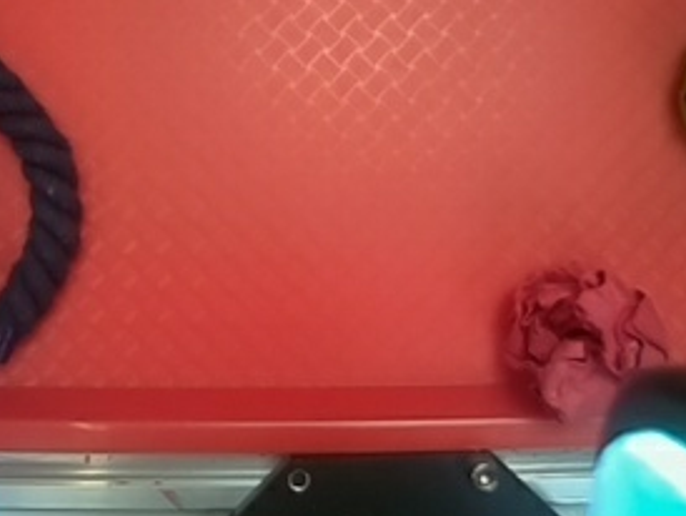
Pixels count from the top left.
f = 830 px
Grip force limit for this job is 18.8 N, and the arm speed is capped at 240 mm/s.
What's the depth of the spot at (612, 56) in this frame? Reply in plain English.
The camera is separated from the spot at (612, 56) by 288 mm.
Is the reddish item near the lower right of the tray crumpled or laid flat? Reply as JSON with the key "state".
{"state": "crumpled"}
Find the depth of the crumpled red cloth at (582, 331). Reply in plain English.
The image puts the crumpled red cloth at (582, 331) at a depth of 269 mm.
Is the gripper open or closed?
It can't be told for sure, because only one part at the lower right edge that may be a gripper finger is in view.
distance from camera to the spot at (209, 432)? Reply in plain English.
From the viewpoint of this photo, the spot at (209, 432) is 272 mm away.
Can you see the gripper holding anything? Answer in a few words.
No, nothing visible in its grip
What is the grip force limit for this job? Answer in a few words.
18.8 N
